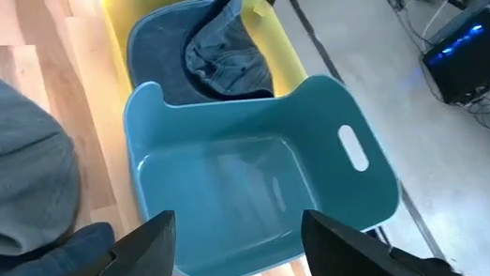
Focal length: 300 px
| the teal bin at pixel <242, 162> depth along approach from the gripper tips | 11.6 inches |
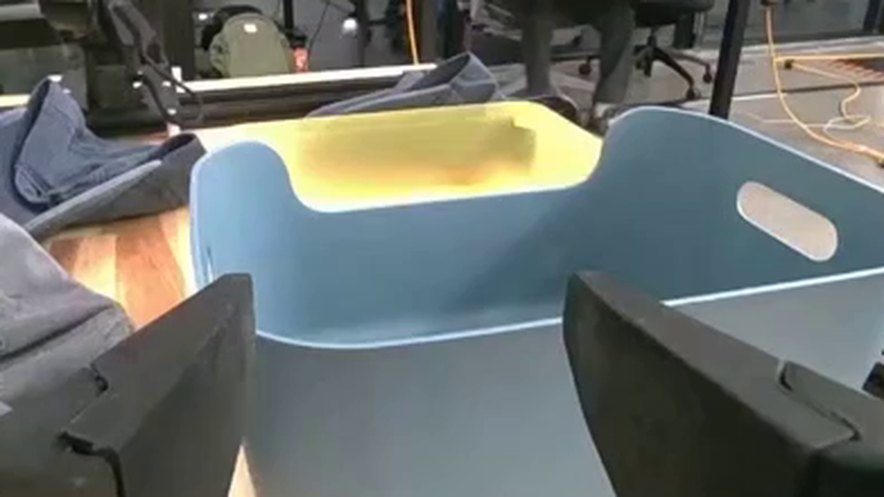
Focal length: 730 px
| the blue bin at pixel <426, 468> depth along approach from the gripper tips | 3.4 inches |
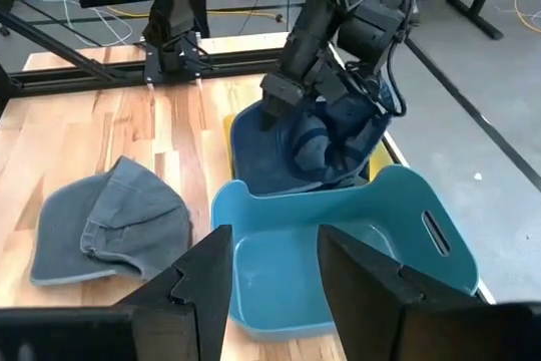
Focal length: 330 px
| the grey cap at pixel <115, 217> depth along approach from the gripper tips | 13.6 inches |
